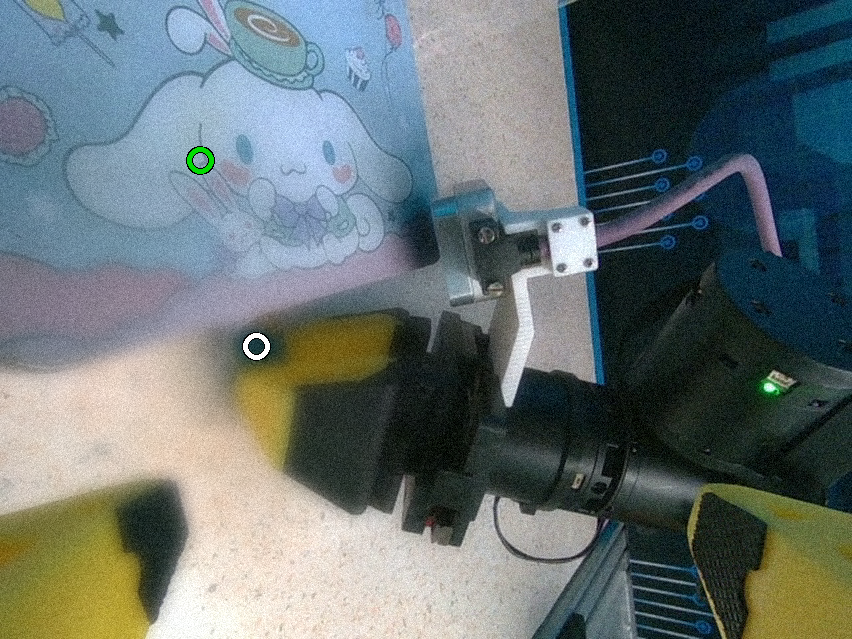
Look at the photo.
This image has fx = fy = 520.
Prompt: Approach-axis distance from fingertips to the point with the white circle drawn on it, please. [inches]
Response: ~4.5 inches

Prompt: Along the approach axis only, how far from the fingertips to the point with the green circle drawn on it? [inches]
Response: ~2.8 inches

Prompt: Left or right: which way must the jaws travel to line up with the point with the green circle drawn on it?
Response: left

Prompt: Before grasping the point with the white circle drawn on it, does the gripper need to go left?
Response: yes

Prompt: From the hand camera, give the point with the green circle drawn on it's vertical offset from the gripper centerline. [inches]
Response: 1.9 inches up

